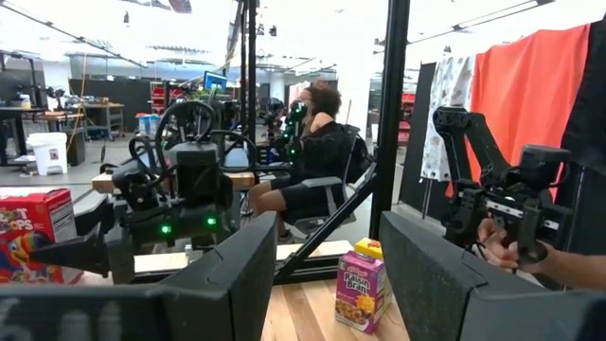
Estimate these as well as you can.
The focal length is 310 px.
<question>Forward gap along the tool axis between gripper tips and the red box at (36, 207) in centimeters? Just the number.</question>
<answer>23.7</answer>
<question>Could you work out how far sideways the hand must move to line up with the pink cereal box at (361, 275) in centimeters?</question>
<answer>right by 8.3</answer>
<question>In the wrist cam, what up/down offset separates the end effector's pointing axis from the pink cereal box at (361, 275) in centimeters?</question>
<answer>down by 28.1</answer>
<question>camera to the pink cereal box at (361, 275) distance pls
Use centimeters. Just the number.</question>
<answer>51.4</answer>
